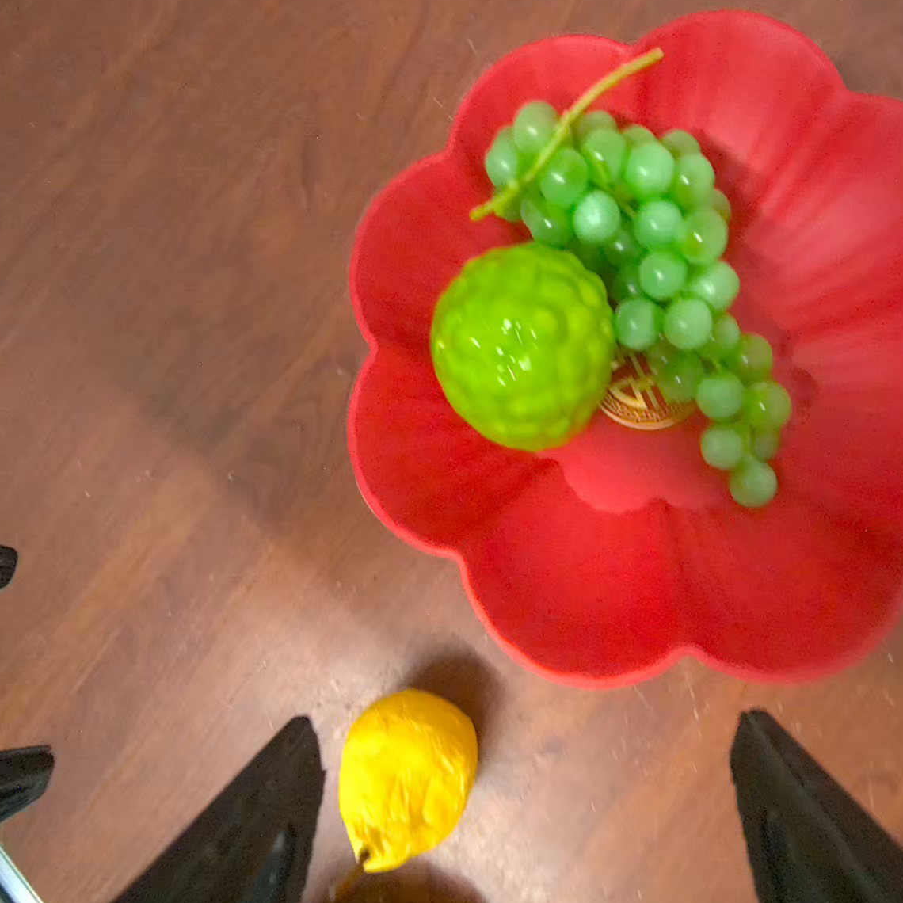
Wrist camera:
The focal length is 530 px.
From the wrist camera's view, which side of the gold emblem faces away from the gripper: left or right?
Right
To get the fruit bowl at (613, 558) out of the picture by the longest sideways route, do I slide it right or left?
Left
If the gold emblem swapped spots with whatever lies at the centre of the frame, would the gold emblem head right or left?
Left
